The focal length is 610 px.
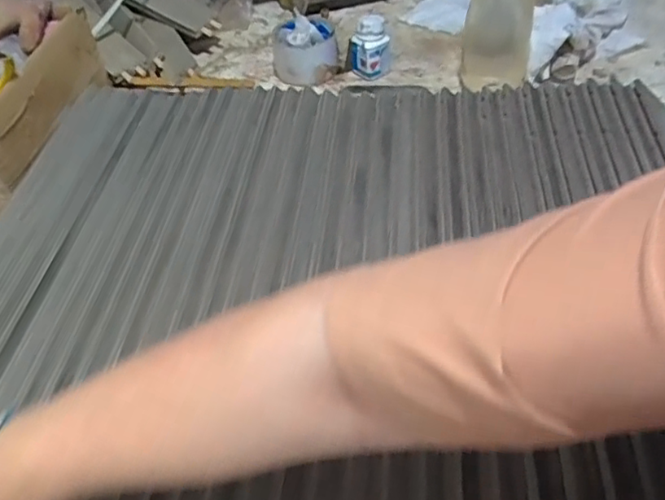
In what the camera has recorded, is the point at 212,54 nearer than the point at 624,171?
No

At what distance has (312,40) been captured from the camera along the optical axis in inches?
31.28

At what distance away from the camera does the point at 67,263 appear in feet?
1.657

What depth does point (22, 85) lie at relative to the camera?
0.608m

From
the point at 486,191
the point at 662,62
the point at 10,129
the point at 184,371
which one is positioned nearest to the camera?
the point at 184,371

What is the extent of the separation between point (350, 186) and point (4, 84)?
0.359 meters

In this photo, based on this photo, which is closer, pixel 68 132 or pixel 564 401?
pixel 564 401

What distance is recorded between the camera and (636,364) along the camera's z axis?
19.8 cm

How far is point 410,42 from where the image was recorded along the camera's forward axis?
0.858 m

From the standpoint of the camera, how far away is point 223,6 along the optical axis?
949 millimetres

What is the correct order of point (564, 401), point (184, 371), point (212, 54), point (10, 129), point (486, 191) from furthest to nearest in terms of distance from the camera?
point (212, 54) > point (10, 129) > point (486, 191) > point (184, 371) > point (564, 401)

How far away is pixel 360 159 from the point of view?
0.587 m

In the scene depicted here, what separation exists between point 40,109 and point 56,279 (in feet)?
0.800

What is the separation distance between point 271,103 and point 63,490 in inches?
18.05

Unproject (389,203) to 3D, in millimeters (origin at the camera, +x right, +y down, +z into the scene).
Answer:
(50, -41, 539)

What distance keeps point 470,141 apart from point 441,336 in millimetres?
397

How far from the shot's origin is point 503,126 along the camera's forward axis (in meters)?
0.596

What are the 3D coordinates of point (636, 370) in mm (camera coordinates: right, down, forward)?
(98, 39, 200)

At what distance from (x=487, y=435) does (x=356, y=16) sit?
0.815 metres

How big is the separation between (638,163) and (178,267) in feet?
1.355

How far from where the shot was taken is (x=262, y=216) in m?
0.527

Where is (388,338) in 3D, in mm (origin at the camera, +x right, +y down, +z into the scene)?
(22, 34, 236)
